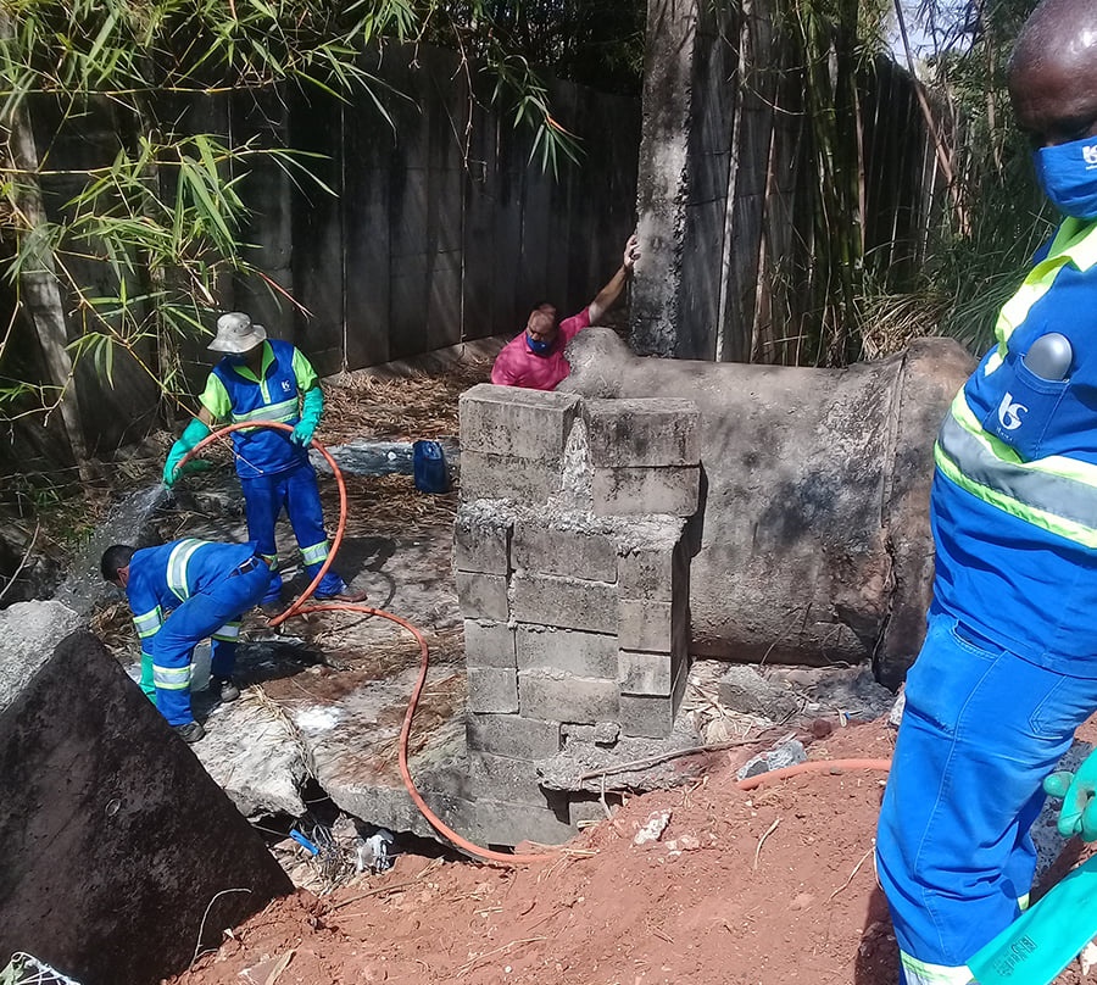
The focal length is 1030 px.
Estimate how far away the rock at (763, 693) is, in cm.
346.9
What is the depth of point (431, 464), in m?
6.324
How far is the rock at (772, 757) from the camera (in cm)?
301.0
